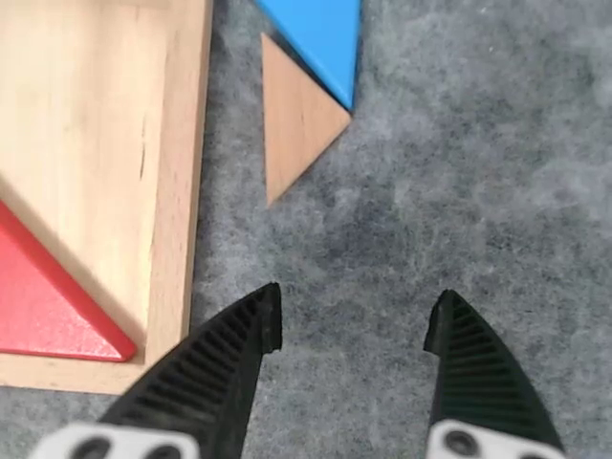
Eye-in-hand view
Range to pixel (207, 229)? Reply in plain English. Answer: The camera is 13.2 centimeters from pixel (207, 229).
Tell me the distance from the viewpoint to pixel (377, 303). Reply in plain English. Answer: About 13.6 centimeters.
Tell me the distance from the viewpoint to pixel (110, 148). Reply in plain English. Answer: Looks like 12.6 centimeters.
